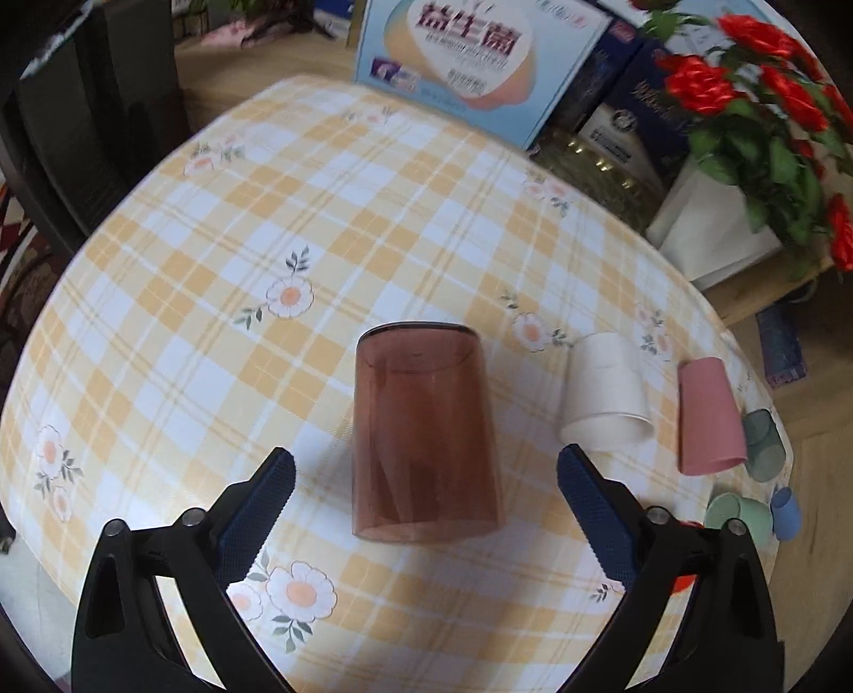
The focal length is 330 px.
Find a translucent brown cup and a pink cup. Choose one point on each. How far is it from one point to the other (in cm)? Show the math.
Translucent brown cup: pixel (425, 460), depth ≈ 12.2 cm
Pink cup: pixel (703, 376), depth ≈ 23.1 cm
Difference in the image plane ≈ 26.9 cm
Depth difference = 23.1 - 12.2 = 10.9 cm
Total distance = √(difference in the image plane² + depth difference²) = √(26.9² + 10.9²) = 29.0 cm
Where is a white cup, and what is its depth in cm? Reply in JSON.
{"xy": [605, 405], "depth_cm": 16.6}
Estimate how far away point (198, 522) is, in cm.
6.2
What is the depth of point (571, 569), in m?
0.180
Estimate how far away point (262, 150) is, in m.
0.229
